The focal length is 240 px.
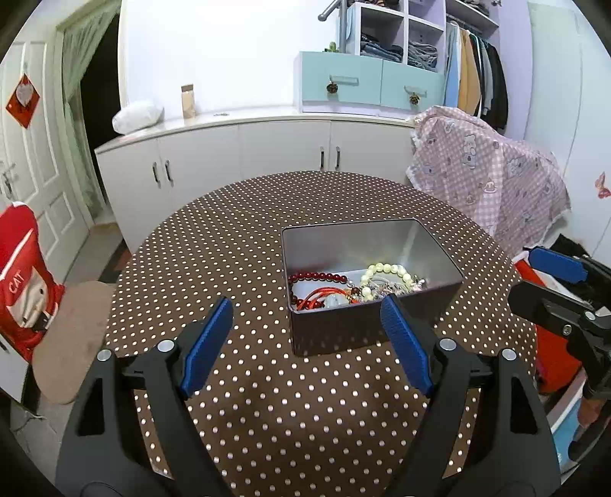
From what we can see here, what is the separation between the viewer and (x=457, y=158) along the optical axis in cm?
77.0

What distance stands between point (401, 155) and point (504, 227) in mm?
576

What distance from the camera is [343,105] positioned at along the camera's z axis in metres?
0.936

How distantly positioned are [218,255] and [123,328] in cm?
14.8

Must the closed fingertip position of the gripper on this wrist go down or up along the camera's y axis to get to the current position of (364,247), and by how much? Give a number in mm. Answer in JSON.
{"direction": "up", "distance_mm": 24}

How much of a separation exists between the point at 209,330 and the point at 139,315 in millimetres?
182

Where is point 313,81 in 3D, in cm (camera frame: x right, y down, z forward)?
(2.7, -65.9, 85.2)

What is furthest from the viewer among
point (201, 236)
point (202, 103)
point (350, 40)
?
point (202, 103)

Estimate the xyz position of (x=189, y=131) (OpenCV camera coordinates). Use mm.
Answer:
(-481, -432, 816)

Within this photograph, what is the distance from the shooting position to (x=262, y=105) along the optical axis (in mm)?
1185

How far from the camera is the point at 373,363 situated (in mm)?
170

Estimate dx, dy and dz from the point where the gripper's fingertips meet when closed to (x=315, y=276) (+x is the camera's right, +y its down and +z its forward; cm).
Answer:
(0.9, 0.7, 11.4)

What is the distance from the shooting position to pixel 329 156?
3.175ft

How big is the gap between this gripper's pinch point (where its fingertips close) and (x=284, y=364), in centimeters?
8.1

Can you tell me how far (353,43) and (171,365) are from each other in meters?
1.194

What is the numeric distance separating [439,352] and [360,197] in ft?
1.192

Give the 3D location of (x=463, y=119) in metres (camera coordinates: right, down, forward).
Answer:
(0.744, -0.557, 0.835)

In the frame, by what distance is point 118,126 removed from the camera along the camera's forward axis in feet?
2.873

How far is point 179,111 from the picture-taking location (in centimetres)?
111.9

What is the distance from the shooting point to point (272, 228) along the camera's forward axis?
1.068ft

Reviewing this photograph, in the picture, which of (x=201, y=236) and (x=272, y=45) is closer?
(x=201, y=236)

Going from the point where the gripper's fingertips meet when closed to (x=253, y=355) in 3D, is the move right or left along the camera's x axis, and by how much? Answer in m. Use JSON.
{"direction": "left", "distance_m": 0.044}

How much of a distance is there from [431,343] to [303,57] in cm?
106.1

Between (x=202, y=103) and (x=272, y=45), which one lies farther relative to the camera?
(x=202, y=103)

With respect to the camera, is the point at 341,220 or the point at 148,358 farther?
the point at 341,220

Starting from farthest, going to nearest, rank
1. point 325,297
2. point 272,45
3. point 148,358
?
point 272,45 > point 325,297 > point 148,358

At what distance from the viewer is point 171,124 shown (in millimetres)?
911
